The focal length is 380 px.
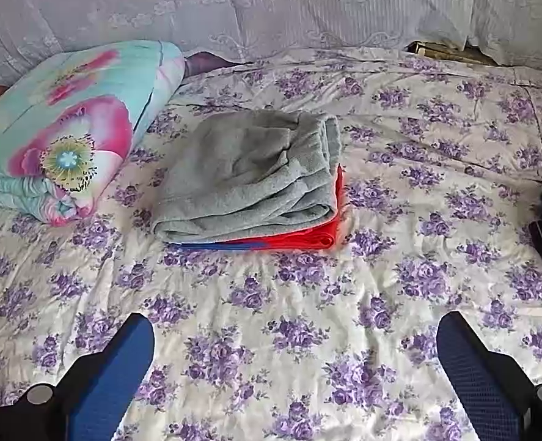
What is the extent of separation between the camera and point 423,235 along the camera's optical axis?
1.599 ft

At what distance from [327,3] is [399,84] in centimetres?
19.8

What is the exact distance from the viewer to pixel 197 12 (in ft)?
2.216

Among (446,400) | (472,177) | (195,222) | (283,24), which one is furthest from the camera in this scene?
(283,24)

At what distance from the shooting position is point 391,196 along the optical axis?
1.794 feet

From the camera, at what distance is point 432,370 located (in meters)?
0.361

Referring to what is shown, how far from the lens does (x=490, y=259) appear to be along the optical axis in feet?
1.477

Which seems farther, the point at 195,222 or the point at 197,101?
the point at 197,101

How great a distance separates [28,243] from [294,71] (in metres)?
0.556

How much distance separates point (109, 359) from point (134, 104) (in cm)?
61.1

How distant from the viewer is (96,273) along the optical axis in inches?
18.97

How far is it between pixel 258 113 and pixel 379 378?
15.27 inches

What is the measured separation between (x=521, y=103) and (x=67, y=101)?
0.814m

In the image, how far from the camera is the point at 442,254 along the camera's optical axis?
18.21 inches

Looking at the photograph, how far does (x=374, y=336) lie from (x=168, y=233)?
283 mm

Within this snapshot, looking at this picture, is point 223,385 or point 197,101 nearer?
point 223,385

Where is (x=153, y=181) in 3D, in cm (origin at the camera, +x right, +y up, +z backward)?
(-19.5, 6.3, -60.0)

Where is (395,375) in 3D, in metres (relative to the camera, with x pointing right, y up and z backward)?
(0.131, -0.167, -0.364)

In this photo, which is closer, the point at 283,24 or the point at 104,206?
the point at 104,206

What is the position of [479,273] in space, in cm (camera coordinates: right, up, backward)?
(27.2, -7.1, -43.7)

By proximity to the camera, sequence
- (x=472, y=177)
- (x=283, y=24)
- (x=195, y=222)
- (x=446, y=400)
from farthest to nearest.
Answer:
(x=283, y=24)
(x=472, y=177)
(x=195, y=222)
(x=446, y=400)

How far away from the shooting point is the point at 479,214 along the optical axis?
0.507 m

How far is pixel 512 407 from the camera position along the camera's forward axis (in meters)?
0.063
